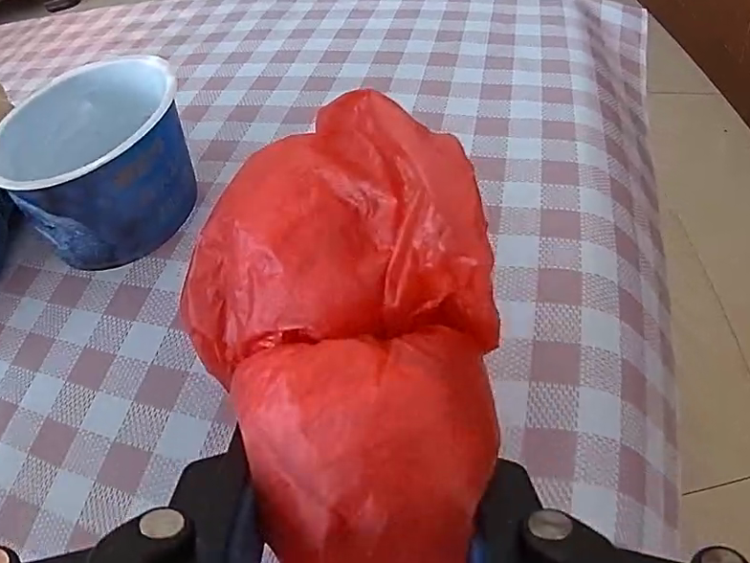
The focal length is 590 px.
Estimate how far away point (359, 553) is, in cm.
8.1
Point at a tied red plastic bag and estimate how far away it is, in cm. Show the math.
Position in the image: (354, 328)
Opposite edges: (236, 415), (499, 315)
Span in pixels = √((499 - 236)² + (415 - 315)²) = 281 px
Physical span ≈ 4.8 cm
Depth = focal length × physical span / span in pixels = 590 × 4.8 / 281 = 10.1 cm
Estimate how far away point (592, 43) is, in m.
0.297
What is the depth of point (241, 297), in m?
0.107
